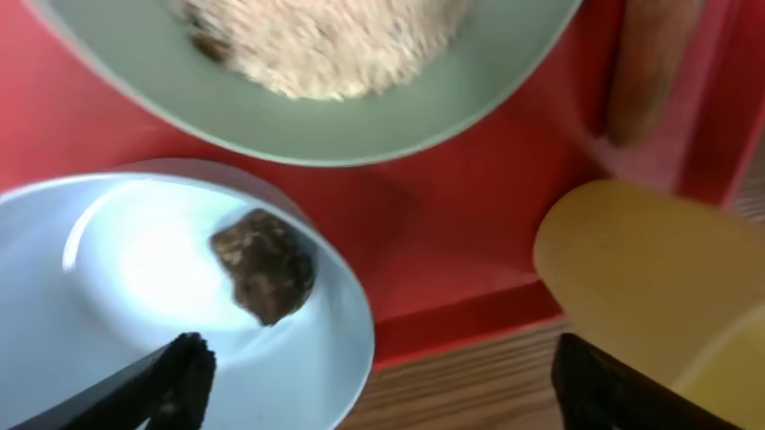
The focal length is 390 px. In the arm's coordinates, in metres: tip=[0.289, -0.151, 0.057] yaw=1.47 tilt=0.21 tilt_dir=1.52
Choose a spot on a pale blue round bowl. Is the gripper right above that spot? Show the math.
Pale blue round bowl: at (132, 257)
Spot straight below the gripper: (345, 230)
Gap right in the image ≈ -0.077 m
Gap up in the image ≈ -0.003 m
Image right, in the arm's axes = (cos(yaw), sin(yaw)) = (cos(1.47), sin(1.47)) = (0.101, 0.995)
Image up, in the arm's axes = (-sin(yaw), cos(yaw)) = (-0.995, 0.101)
Move = gap right × image right + gap up × image up = -0.077 × (0.101, 0.995) + (-0.003) × (-0.995, 0.101) = (-0.005, -0.077) m
New position = tip + move = (0.289, -0.151) + (-0.005, -0.077) = (0.284, -0.228) m
Distance to move = √((-0.005)² + (-0.077)²) = 0.077 m
Lined up (within 0.02 m)? 0.077 ≥ 0.02, so no
